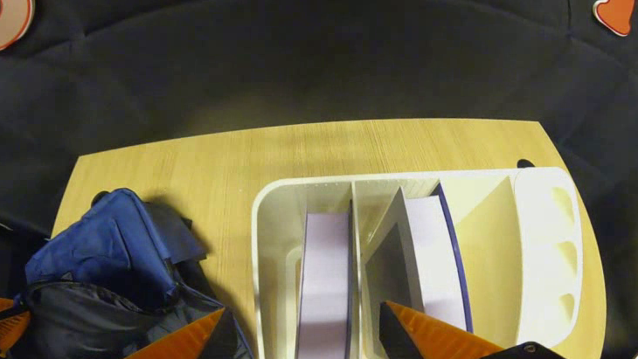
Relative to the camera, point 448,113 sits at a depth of 0.483m.
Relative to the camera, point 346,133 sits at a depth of 0.502m.
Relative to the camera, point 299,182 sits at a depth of 0.229m.
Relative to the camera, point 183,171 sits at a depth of 0.461m.
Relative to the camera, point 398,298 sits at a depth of 0.180m.
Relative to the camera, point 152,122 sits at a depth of 0.416m.
